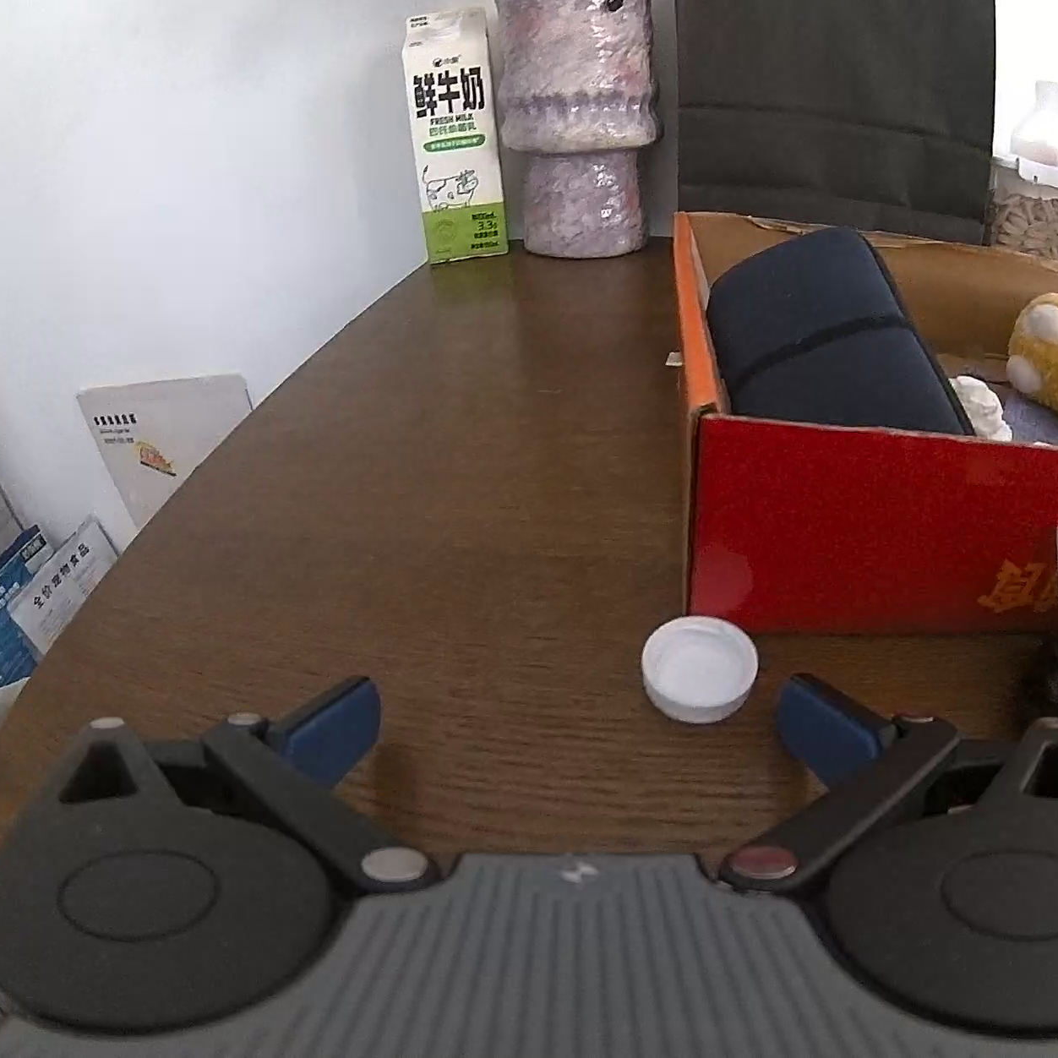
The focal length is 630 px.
Dragging the white cap at (697, 659) to the left in the image: toward the centre or away from the centre?
(a) toward the centre (b) away from the centre
a
Say someone nudges the cardboard box at (809, 526) straight away from the middle of the picture. Would it slide left or right?
(a) left (b) right
b
